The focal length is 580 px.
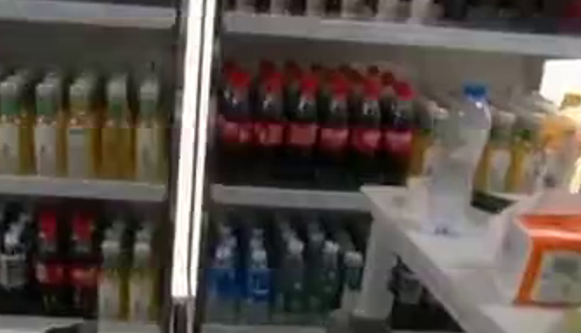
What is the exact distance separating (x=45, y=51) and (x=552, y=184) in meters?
1.17

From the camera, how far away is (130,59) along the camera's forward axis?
147.4cm

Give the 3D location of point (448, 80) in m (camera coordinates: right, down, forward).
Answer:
(0.412, -0.226, 1.636)

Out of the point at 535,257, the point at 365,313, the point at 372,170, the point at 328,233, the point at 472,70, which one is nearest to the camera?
the point at 535,257

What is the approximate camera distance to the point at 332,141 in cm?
126.0

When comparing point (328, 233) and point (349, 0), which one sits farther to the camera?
point (328, 233)

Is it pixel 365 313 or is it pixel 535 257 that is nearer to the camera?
pixel 535 257

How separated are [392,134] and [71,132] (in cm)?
68.0

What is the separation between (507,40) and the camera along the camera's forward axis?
4.187 feet

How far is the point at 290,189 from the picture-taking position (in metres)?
1.24

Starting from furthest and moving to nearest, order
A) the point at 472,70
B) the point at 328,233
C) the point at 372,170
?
the point at 472,70, the point at 328,233, the point at 372,170

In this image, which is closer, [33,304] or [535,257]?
[535,257]

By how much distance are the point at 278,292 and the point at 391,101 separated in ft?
1.59

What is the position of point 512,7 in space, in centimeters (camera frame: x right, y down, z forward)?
(46.0, -33.1, 132.1)

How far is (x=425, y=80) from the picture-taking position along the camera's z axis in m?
1.62

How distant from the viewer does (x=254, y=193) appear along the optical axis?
1.22 meters

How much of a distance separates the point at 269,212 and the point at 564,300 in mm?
844

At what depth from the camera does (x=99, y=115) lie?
118.2 centimetres

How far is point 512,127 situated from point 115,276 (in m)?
0.94

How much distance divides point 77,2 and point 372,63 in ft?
2.55

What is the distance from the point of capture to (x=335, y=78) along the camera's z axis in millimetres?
1335

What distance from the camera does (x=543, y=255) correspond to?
0.69m

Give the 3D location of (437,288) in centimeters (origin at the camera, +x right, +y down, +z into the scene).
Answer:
(20.5, 17.4, 84.3)
